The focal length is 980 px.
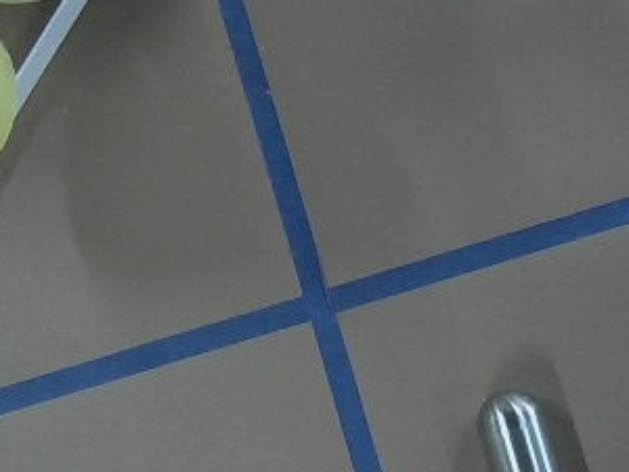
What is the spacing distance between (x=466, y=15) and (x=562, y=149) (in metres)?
0.06

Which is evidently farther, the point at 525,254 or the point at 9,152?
the point at 9,152

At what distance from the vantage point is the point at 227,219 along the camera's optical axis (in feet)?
1.23

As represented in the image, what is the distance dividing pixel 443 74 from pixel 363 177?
5.0cm

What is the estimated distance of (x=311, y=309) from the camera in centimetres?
36.7

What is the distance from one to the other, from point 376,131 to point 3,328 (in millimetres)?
160

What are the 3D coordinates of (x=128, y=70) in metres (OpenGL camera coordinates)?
(-0.071, 0.064, -0.386)

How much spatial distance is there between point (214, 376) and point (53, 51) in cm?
14.0

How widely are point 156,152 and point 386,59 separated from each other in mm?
95

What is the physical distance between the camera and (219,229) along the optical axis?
0.37 m

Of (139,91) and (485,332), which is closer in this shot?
(485,332)

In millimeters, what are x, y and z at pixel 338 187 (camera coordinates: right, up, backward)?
(9, 18, -372)

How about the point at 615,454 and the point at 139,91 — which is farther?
the point at 139,91

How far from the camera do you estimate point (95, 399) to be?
371 mm

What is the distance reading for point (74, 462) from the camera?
0.37 metres

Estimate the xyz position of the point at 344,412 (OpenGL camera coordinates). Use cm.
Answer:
(1.1, -6.6, -36.1)

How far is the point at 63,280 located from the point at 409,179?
0.14 meters

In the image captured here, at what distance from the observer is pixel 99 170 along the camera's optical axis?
38.2cm

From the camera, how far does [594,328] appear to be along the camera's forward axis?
35.6 centimetres

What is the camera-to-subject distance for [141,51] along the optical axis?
386mm

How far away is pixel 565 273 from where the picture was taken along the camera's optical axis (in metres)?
0.36
